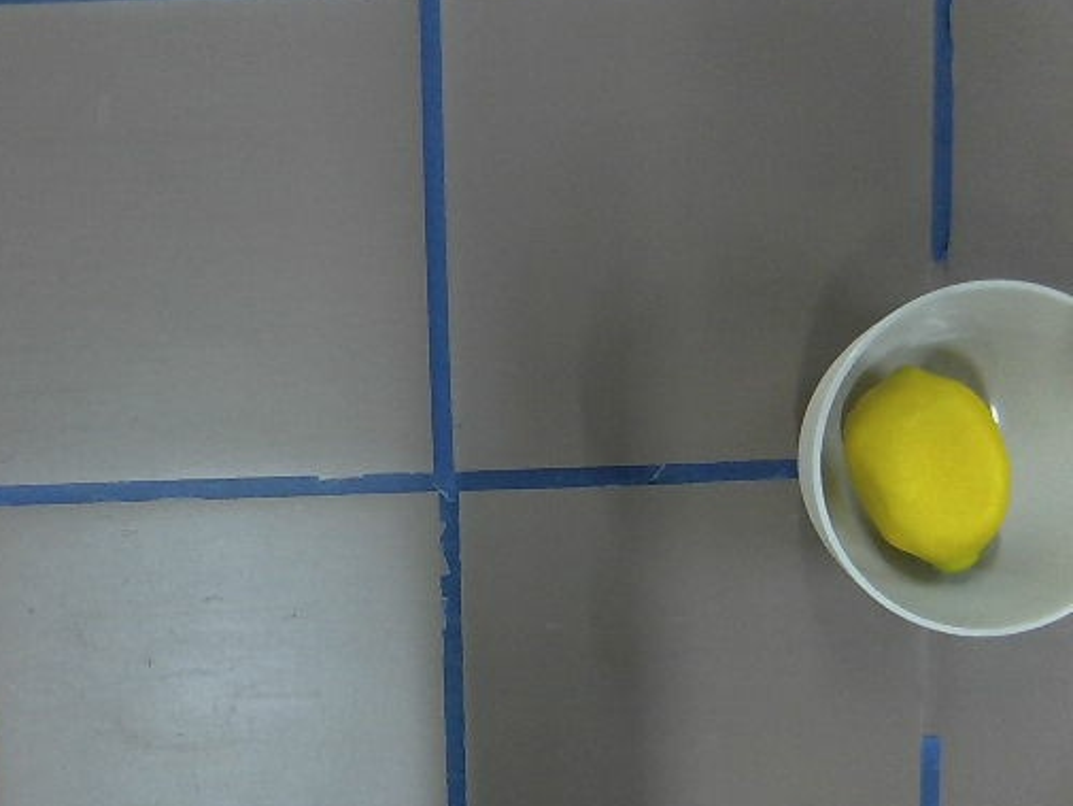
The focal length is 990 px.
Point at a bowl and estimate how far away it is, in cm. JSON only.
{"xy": [995, 602], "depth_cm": 43.8}
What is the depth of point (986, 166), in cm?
47.3
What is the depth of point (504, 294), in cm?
47.8
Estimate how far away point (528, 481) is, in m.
0.485
